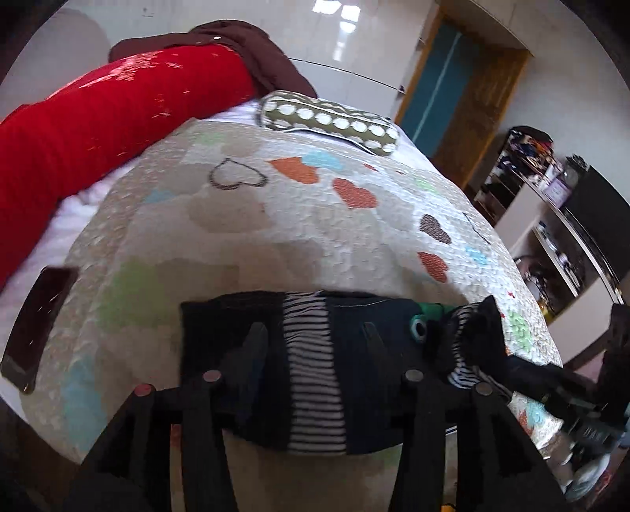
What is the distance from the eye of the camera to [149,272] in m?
0.212

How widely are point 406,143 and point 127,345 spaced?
1.128 metres

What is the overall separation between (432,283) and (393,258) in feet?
0.227

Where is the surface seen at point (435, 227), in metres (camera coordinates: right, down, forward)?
(0.240, -0.074, 0.430)

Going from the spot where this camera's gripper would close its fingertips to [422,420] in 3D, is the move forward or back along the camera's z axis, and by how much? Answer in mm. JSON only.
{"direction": "back", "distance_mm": 77}

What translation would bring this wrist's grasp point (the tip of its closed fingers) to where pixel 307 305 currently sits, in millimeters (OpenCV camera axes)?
(-6, 2, 87)

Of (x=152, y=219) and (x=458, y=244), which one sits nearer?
(x=152, y=219)

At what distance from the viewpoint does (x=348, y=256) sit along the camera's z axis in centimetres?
30.6

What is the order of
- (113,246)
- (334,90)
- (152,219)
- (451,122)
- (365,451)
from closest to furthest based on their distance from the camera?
1. (365,451)
2. (113,246)
3. (152,219)
4. (334,90)
5. (451,122)

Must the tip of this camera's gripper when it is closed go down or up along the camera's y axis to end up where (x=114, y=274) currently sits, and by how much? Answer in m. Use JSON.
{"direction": "up", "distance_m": 0.024}

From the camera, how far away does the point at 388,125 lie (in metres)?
0.580

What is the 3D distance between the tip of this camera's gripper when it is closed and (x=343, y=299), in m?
0.109

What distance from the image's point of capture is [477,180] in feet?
6.709

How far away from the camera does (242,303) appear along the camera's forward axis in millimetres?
201

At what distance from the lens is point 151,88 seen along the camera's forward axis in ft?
0.932

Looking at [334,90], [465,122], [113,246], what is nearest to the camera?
[113,246]

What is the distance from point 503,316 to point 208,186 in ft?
1.727

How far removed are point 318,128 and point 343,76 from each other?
1523mm

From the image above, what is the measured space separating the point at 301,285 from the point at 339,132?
513mm

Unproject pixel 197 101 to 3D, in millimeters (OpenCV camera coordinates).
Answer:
(-282, -394, 436)

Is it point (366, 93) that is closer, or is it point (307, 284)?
point (307, 284)

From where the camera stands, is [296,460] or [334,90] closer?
[296,460]

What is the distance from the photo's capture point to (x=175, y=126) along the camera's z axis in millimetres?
420

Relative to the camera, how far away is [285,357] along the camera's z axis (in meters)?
0.178

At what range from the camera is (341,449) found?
0.139m

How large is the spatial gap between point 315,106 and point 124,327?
65.4cm

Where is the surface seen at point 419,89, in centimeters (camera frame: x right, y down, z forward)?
(130.1, -214.9, 219.6)
